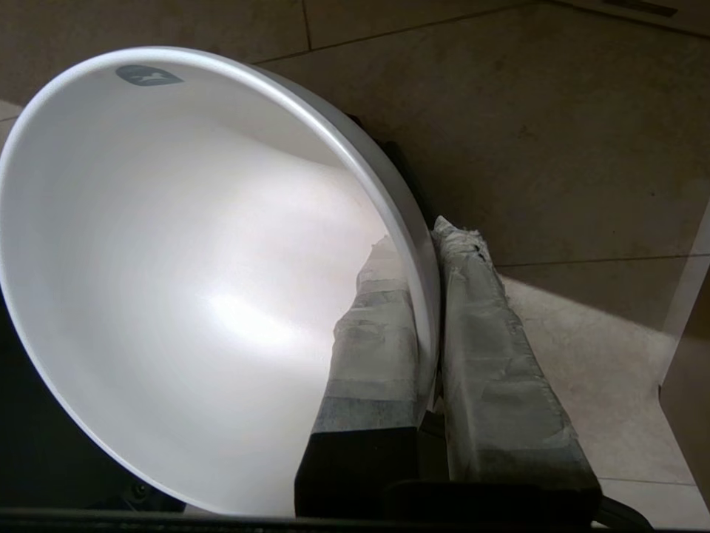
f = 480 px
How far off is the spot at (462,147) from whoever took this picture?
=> 649 millimeters
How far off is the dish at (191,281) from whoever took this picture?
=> 161 millimeters
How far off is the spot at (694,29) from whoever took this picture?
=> 477 millimeters
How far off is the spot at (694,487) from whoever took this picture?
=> 628 millimeters
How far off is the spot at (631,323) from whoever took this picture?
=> 618 millimeters
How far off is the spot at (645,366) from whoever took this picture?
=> 622 millimeters
